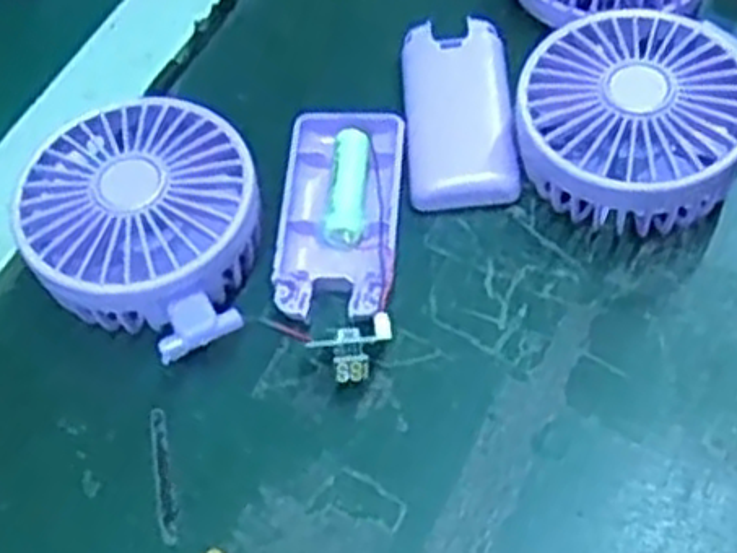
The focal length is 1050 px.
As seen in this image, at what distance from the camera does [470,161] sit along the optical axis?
0.413m

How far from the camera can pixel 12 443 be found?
0.381 metres

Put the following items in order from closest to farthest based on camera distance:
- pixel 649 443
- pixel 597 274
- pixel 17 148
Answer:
pixel 649 443 → pixel 597 274 → pixel 17 148

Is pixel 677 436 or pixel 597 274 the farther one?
pixel 597 274

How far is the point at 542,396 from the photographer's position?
1.223 feet

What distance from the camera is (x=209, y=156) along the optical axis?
15.43 inches

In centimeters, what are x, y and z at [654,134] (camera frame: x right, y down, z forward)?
(10.5, -5.2, 38.3)

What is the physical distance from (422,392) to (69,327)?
13.6 centimetres

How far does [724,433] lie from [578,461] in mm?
52

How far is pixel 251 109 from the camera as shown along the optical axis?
462 mm

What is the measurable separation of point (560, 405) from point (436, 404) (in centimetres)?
4.4

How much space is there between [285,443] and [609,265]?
138 mm

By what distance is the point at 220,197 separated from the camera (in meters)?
0.380

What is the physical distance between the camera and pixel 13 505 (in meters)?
0.369

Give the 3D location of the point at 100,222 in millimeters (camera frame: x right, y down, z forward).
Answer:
(-95, -19, 376)

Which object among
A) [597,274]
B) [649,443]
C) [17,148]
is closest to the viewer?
[649,443]

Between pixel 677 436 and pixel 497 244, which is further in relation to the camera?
pixel 497 244

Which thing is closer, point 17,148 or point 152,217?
point 152,217

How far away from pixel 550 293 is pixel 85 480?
0.181 metres

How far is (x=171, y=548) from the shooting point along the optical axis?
35.6 cm

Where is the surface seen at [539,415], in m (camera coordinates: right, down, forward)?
(0.060, 0.049, 0.369)

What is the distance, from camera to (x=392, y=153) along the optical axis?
42.2 cm

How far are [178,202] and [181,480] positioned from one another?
9.8 cm
